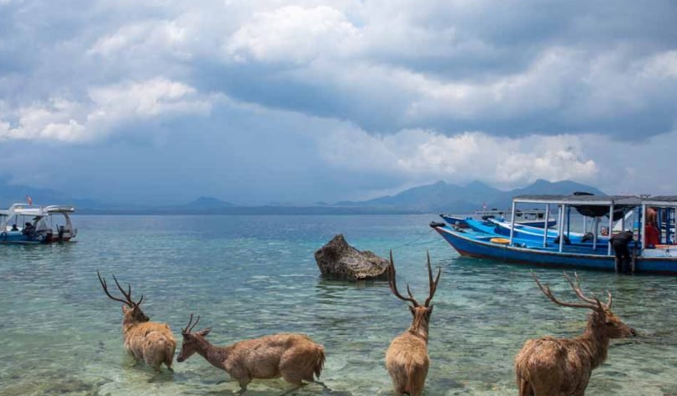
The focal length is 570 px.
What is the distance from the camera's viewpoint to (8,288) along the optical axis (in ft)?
79.7

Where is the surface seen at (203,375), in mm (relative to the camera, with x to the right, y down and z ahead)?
(-2535, 3338, 10584)

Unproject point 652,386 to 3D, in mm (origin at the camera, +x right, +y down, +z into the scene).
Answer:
(5280, 3185, 9943)

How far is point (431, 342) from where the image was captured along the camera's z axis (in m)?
13.5

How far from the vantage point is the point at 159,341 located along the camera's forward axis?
10.6 m

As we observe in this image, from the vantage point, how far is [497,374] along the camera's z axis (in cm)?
1061

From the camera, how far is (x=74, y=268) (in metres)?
33.4

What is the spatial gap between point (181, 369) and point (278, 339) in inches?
107

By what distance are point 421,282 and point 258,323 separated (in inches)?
524

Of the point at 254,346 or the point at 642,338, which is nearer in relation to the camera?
the point at 254,346

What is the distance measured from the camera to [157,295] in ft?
75.1

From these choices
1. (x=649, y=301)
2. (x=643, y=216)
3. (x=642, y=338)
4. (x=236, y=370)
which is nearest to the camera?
(x=236, y=370)

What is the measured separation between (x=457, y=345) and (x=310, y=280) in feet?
48.2

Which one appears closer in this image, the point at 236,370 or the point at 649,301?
the point at 236,370

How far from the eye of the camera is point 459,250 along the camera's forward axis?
1554 inches

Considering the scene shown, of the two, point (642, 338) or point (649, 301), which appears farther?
point (649, 301)

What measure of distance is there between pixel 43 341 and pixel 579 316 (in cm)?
1463

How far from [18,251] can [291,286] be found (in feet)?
105

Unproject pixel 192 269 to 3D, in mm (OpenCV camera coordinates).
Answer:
(-8811, 4352, 33936)

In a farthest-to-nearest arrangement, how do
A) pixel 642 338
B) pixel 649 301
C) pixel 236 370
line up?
pixel 649 301
pixel 642 338
pixel 236 370

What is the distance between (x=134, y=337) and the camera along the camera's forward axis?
11.1 m

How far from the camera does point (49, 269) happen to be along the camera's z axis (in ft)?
107

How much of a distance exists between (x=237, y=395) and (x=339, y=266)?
17.5 meters
